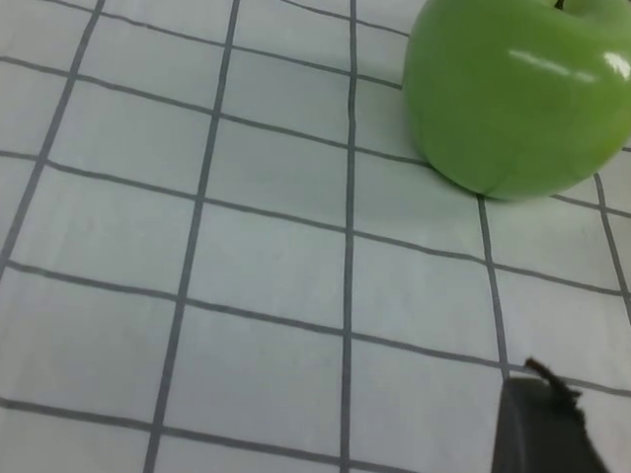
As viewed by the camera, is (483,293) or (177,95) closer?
(483,293)

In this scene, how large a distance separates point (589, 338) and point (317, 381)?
0.094 m

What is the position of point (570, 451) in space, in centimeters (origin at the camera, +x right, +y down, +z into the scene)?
(2.7, 2.3, 9.7)

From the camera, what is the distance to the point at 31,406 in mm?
209

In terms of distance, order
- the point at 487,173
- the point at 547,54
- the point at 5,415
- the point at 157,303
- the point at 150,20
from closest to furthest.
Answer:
1. the point at 5,415
2. the point at 157,303
3. the point at 547,54
4. the point at 487,173
5. the point at 150,20

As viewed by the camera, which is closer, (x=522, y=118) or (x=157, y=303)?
(x=157, y=303)

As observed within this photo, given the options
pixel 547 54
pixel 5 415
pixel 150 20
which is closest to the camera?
pixel 5 415

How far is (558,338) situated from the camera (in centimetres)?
27.5

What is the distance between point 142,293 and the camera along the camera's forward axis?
24.0cm

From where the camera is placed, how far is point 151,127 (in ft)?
0.934

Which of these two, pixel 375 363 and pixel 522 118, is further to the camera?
pixel 522 118

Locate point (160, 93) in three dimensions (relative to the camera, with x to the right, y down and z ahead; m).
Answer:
(-0.052, -0.048, 0.297)

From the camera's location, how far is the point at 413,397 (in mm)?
244

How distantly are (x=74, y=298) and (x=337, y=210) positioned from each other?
9.1cm

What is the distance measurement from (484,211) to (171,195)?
0.354 ft

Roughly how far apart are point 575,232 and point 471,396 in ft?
0.295

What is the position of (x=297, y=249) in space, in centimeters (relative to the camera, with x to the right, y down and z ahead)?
(-0.5, 0.4, 26.8)

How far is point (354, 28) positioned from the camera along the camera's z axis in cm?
35.8

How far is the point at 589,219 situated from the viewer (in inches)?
12.59

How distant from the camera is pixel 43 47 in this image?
0.296m

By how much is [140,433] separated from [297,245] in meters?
0.080

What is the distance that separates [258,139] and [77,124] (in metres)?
0.059

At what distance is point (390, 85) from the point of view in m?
0.339
